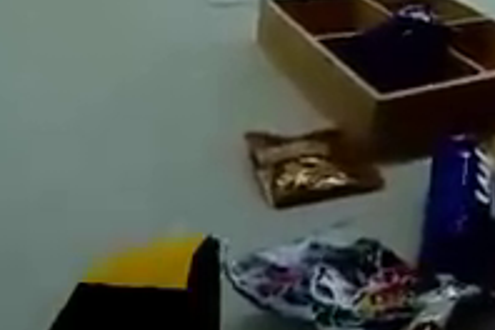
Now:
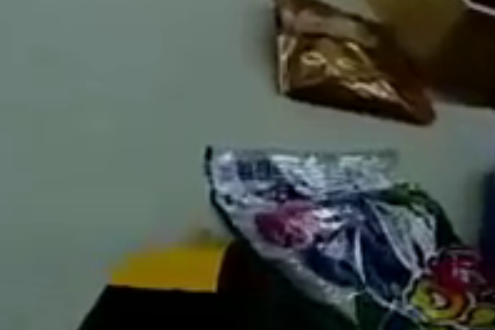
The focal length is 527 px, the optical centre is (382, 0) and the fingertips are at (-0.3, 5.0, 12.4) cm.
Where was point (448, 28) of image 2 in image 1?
[372, 119]
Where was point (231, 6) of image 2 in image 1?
[213, 158]
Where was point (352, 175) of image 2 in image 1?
[317, 246]
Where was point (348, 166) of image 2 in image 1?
[314, 241]
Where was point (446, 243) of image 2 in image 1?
[388, 265]
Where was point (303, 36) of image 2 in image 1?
[274, 165]
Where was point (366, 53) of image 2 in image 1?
[321, 159]
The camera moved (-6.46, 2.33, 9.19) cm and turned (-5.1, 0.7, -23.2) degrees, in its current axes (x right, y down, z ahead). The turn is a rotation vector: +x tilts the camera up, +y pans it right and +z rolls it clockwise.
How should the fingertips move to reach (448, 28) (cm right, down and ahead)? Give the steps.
Match in image 1: (372, 119)
Lens distortion: small
Without the rotation = (372, 119) rotated by (5.1, -0.7, 23.2) degrees = (330, 57)
Disparity in x = 330 - 448 = -118 px
Pixels from centre = 330 - 382 = -52 px
Depth = (focal length × move right - pixels from centre × move ahead) / disparity = (527 × (-6.46) - (-52) × 9.19) / (-118) = (-3404.42 - (-477.88)) / (-118) = -2926.54 / (-118) = 24.8 cm
Right of the camera = (x - centre x) × depth / focal length = (448 - 382) × 24.8 / 527 = 3.1 cm
Down from the camera = (y - centre y) × depth / focal length = (28 - 0) × 24.8 / 527 = 1.3 cm
Offset = (right, down, depth) - fingertips = (3.1, 1.3, 24.8) - (-0.3, 5.0, 12.4) = (3.4, -3.7, 12.4) cm
Would the fingertips close on that exact spot? no
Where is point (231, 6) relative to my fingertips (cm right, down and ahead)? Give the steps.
Match in image 1: (213, 158)
Lens distortion: too large to triangulate
Estimated depth ≈ 21.9 cm
Right of the camera ≈ -6.5 cm
Down from the camera ≈ 0.2 cm
Offset = (right, down, depth) - fingertips = (-6.5, 0.2, 21.9) - (-0.3, 5.0, 12.4) = (-6.2, -4.8, 9.5) cm
Would the fingertips close on that exact spot? no
